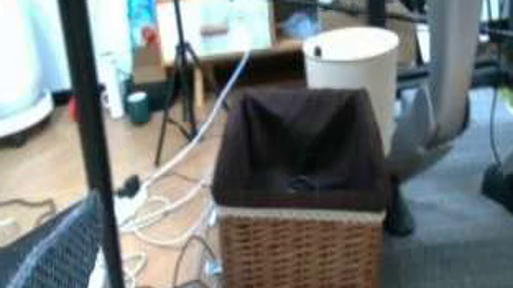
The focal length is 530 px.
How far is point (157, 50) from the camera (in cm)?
239.8
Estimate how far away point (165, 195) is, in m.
1.825
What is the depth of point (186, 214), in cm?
170.2
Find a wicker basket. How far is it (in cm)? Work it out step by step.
Location: (296, 262)
Opposite edges: (223, 261), (379, 268)
Size in the image = √((379 − 223)² + (268 − 261)²) = 156 px
Physical size ≈ 29.1 cm
Distance from the camera = focal length × physical size ÷ size in the image = 530 × 29.1 ÷ 156 = 98.9 cm
